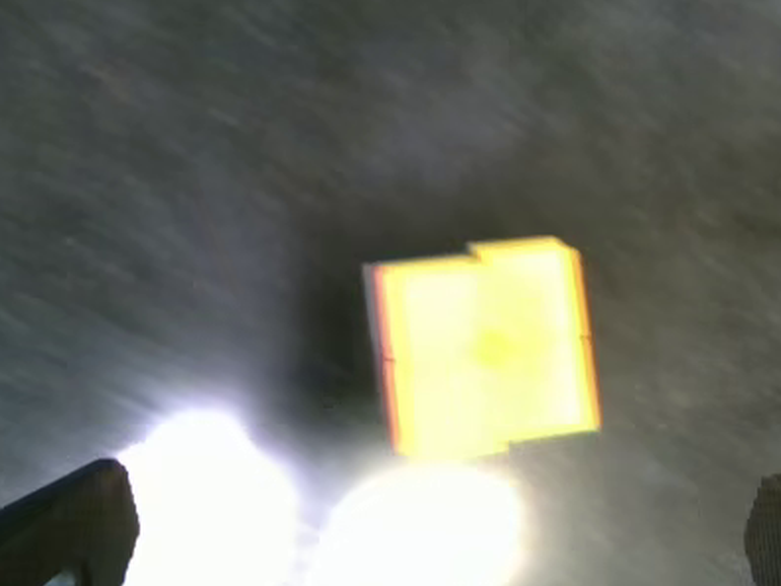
how much left or right till im lined up with the small yellow block located at (486, 348)
right: 1.0 cm
